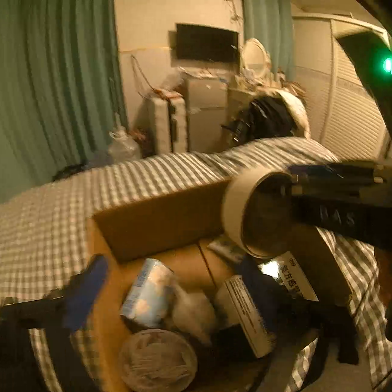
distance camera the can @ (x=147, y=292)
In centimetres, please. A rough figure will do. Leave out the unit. 17
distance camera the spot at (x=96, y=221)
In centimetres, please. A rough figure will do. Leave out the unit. 18
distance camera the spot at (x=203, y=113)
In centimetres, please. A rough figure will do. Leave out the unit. 161
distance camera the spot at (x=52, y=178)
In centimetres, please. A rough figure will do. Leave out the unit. 147
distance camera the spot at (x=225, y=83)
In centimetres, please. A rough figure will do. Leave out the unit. 154
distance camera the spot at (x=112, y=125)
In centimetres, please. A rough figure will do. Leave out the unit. 173
